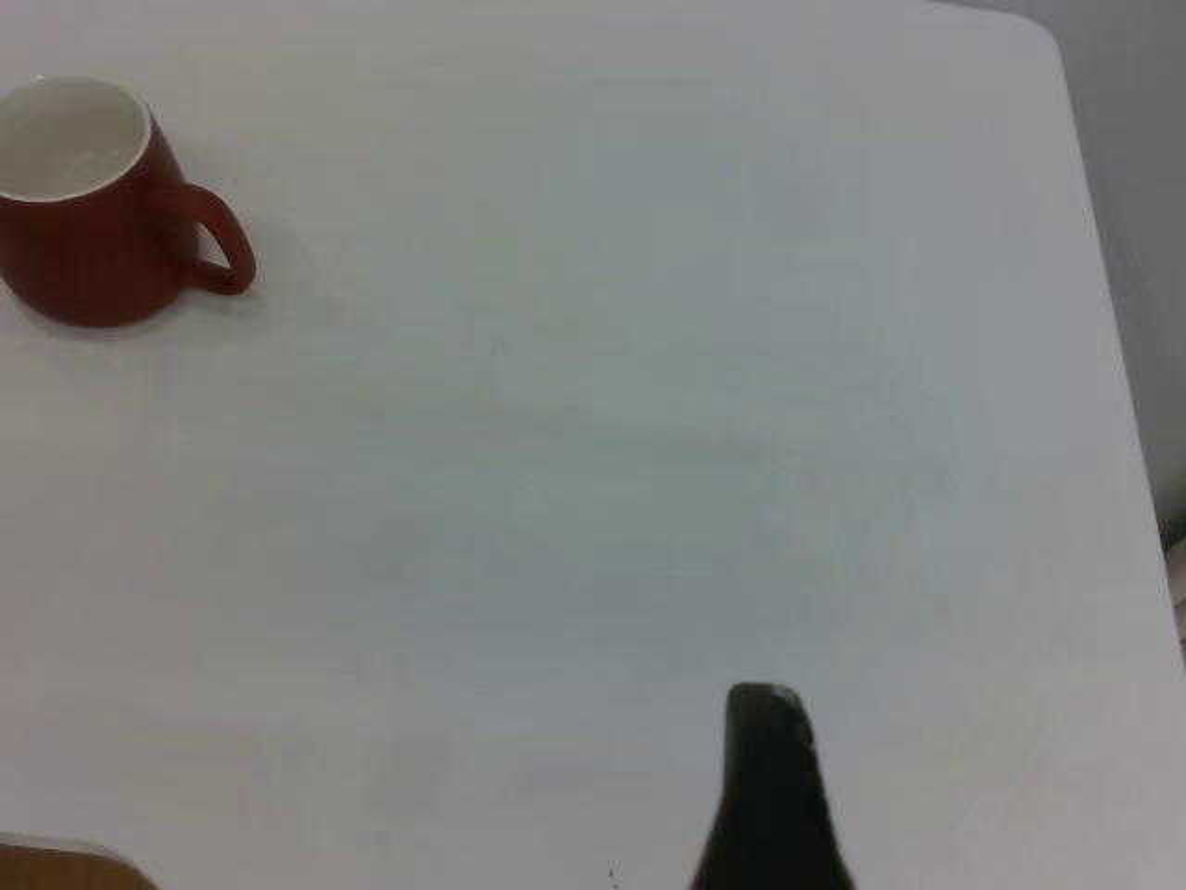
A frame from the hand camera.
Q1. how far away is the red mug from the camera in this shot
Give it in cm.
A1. Relative to the camera, the red mug sits at a depth of 49.5 centimeters.

